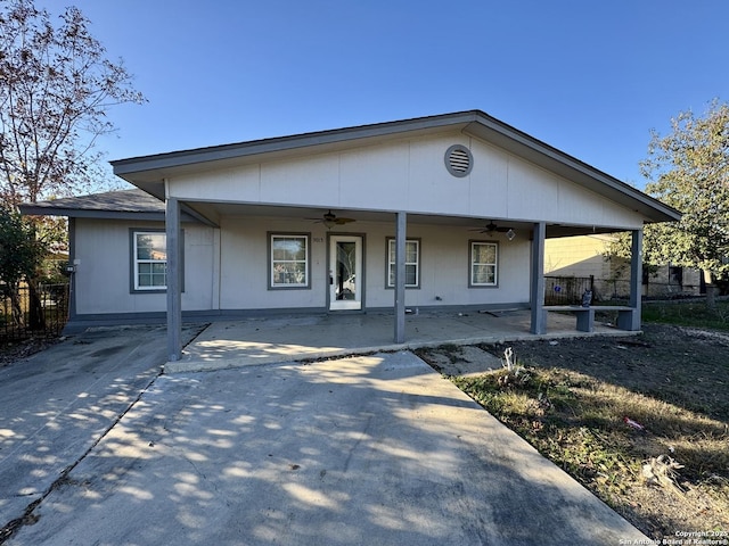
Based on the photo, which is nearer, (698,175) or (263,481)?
(263,481)

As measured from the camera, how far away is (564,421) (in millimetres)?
3480

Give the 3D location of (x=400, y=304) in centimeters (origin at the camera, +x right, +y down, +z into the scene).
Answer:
(65, 57, 593)

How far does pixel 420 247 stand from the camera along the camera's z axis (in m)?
9.69

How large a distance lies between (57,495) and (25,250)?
6.57 meters

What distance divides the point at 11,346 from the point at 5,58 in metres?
7.25

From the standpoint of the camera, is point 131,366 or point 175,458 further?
point 131,366

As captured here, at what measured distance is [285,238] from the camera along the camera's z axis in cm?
870

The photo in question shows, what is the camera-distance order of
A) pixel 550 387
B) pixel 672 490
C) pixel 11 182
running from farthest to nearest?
pixel 11 182, pixel 550 387, pixel 672 490

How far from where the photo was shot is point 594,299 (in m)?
13.9

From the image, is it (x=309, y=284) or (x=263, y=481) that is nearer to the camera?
(x=263, y=481)

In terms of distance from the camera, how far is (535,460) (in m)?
2.82

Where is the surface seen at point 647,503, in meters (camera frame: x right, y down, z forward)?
(2.00, 1.63, 2.31)

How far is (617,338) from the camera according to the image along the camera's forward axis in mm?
7348

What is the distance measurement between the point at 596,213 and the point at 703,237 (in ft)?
15.9

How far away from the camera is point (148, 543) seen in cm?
192

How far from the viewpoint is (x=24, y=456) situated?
2.82 meters

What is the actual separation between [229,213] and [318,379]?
5063 mm

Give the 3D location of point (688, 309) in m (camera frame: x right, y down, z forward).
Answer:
(11.39, 1.30, 11.48)

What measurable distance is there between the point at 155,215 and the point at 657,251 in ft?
47.5

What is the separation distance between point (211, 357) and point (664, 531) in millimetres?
5262

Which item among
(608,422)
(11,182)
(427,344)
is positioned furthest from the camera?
(11,182)

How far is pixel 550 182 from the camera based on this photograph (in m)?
7.04
